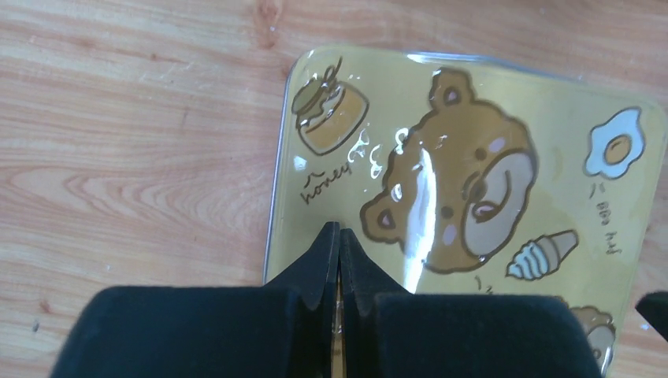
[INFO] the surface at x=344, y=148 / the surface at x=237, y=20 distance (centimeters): 11.0
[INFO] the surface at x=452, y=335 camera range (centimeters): 3.1
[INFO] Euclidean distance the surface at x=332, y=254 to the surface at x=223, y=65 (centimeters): 14.5
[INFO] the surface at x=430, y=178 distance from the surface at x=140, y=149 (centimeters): 16.7
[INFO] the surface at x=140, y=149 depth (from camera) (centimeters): 20.0
